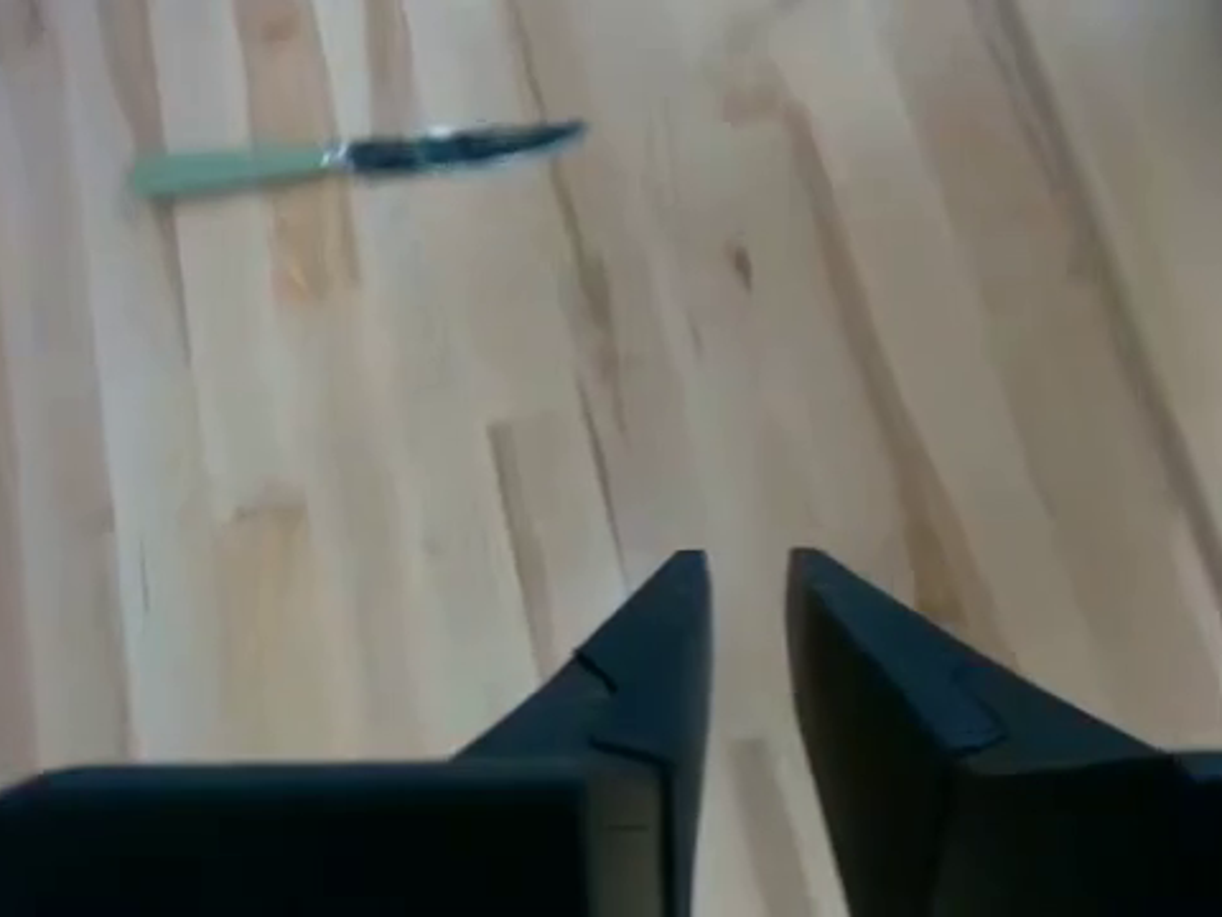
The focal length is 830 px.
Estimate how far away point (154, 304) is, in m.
0.391
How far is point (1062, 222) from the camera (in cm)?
36.3
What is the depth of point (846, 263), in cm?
36.7
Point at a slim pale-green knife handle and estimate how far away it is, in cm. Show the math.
Position in the image: (222, 169)
Endpoints: (130, 177), (334, 162)
Size in the image = sqrt((334 - 130)^2 + (177 - 162)^2) = 205 px
Actual size: about 10.2 cm
Distance from the camera = focal length * actual size / size in the image = 830 * 10.2 / 205 = 41.3 cm
